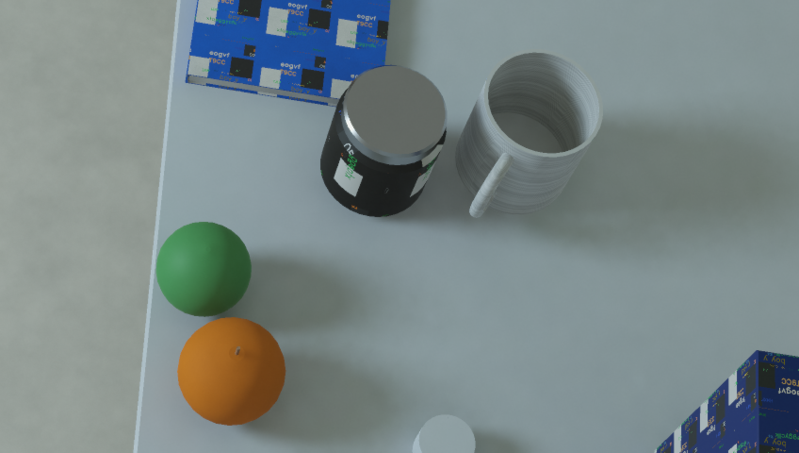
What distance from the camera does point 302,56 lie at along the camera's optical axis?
4.440ft

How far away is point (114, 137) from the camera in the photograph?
6.995ft

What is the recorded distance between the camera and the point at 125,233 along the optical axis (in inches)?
81.95

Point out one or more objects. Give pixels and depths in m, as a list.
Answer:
- jar (383, 141): 1.238 m

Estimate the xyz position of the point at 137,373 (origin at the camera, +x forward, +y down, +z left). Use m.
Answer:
(2.011, 0.167, 0.299)

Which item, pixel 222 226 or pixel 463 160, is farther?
pixel 463 160

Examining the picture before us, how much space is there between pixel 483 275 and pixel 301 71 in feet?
0.685

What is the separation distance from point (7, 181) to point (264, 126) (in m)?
0.828

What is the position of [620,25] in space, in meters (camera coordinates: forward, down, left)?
(1.437, -0.163, -0.180)

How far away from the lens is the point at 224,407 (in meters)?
1.182

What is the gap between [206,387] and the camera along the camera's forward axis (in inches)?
46.41

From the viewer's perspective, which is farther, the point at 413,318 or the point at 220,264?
the point at 413,318

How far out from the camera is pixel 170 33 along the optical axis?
2208 millimetres

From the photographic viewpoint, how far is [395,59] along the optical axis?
4.537ft

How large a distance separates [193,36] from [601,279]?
360 millimetres

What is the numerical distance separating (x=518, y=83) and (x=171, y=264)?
30.6cm

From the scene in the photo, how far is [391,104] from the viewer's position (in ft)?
4.106
